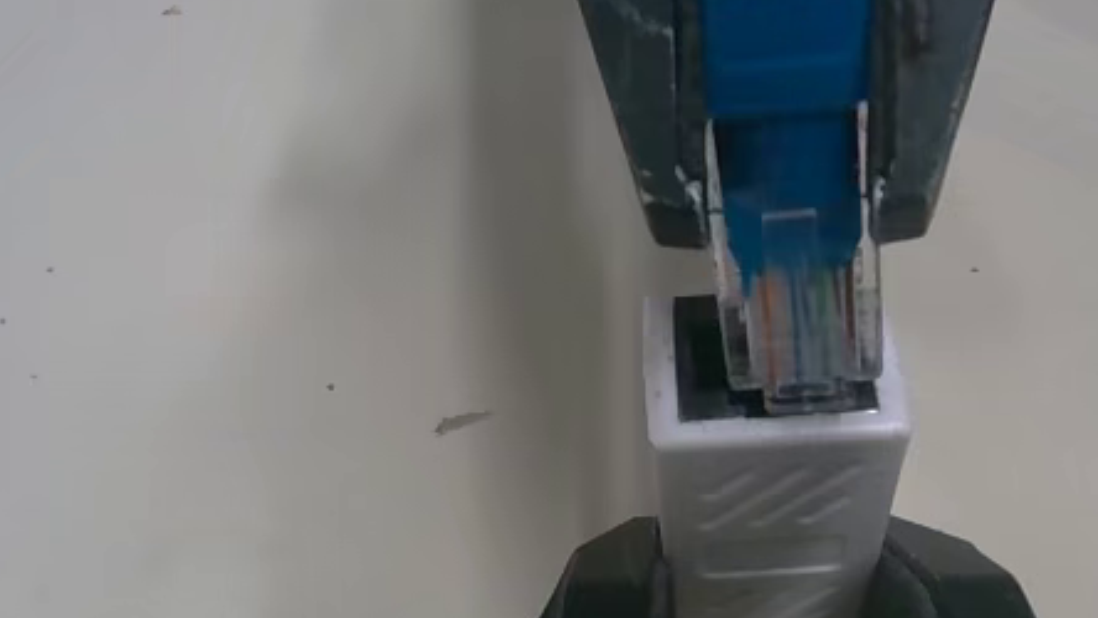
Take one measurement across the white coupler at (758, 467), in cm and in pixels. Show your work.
Physical span ≈ 2.0 cm
Edge pixels: (656, 473), (903, 459)
Apparent span = √((903 − 656)² + (473 − 459)²) = 247 px
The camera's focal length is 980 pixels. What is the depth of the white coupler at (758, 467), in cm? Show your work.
Distance = focal length × physical span / apparent span = 980 × 2.0 / 247 = 7.9 cm
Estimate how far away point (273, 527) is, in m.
0.113
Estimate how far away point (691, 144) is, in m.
0.069
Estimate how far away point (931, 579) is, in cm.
7.9
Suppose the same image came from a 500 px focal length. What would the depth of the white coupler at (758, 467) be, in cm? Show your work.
Distance = focal length × physical span / apparent span = 500 × 2.0 / 247 = 4.0 cm
